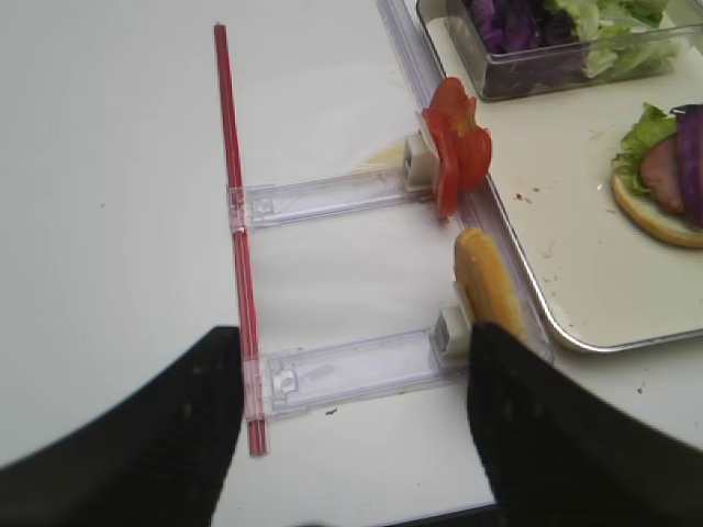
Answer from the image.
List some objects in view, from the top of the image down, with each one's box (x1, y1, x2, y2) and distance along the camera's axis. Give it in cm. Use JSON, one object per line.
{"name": "clear plastic container", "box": [446, 0, 703, 101], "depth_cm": 44.0}
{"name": "green lettuce", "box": [585, 0, 678, 78], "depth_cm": 48.0}
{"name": "purple cabbage", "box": [499, 0, 542, 53], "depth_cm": 46.4}
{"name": "metal tray", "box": [416, 0, 703, 354], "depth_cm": 36.3}
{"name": "clear plastic rail", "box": [231, 0, 554, 422], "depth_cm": 33.2}
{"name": "purple cabbage", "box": [542, 10, 577, 47], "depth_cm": 46.8}
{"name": "red stick", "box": [214, 24, 267, 456], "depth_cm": 31.4}
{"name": "red tomato slice", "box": [429, 77, 492, 192], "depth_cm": 36.6}
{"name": "green lettuce", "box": [612, 103, 677, 195], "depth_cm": 40.6}
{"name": "open-faced sandwich", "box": [611, 103, 703, 248], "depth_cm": 37.6}
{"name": "red tomato slice", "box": [423, 109, 460, 220], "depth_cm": 36.1}
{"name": "white plastic block", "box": [403, 133, 439, 190], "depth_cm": 38.2}
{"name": "white plastic block", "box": [432, 306, 471, 366], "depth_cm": 30.2}

